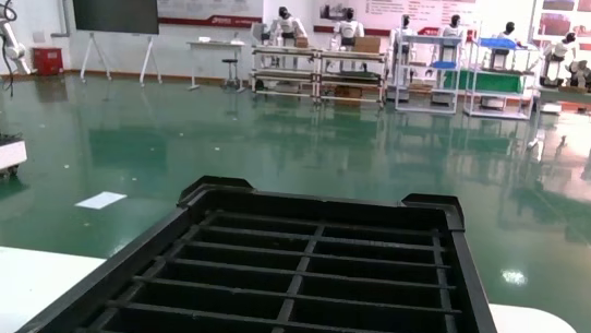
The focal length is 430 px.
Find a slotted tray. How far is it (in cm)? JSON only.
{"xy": [316, 294], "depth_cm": 41.3}
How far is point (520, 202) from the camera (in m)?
3.118
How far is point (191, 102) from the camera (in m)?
5.857
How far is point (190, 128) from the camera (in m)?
4.549
